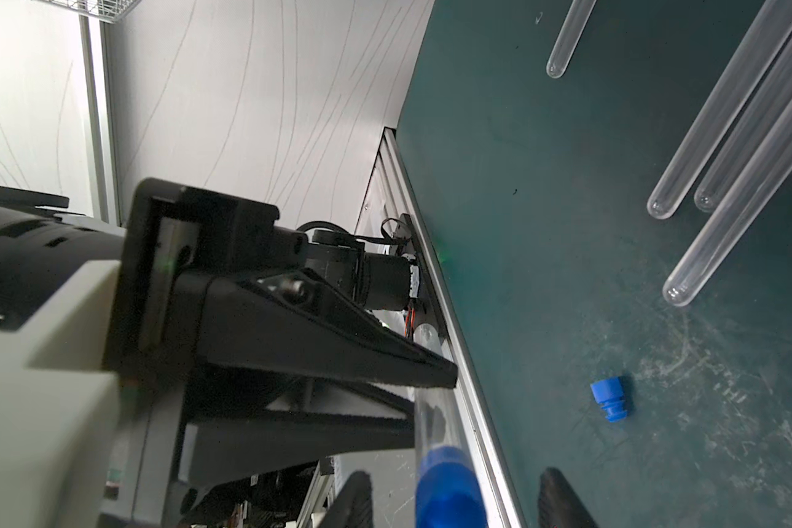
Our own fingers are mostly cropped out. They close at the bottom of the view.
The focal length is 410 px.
**Question:** Current distance from fingertips to the blue stopper at (447,503)?
**Answer:** 0.9cm

